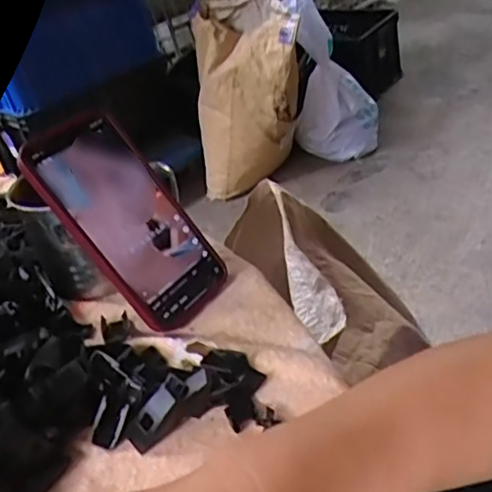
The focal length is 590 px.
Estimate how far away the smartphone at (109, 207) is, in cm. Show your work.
Edges: (52, 128), (199, 312)
True size across the line of sight ≈ 16.6 cm
Size in pixels = sqrt((199 - 52)^2 + (312 - 128)^2) = 236 px
Distance = focal length * true size / size in pixels = 590 * 16.6 / 236 = 41.5 cm
